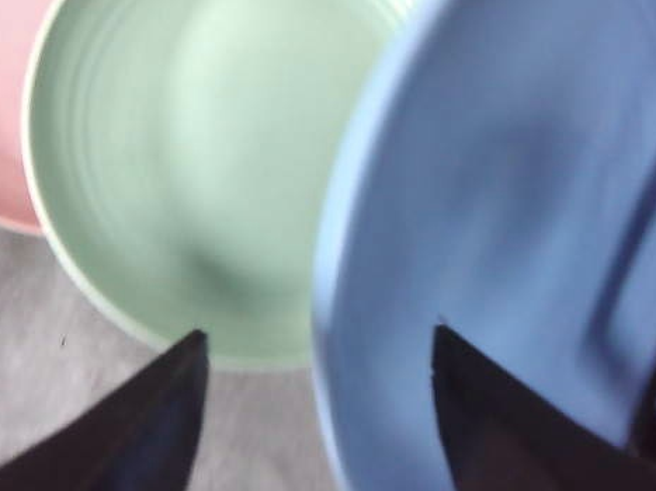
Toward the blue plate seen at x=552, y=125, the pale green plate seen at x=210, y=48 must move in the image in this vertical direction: down.
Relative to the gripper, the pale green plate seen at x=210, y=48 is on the left.
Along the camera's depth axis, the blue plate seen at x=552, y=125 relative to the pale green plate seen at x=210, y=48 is closer.
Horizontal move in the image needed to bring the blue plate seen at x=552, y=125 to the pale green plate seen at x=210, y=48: left.
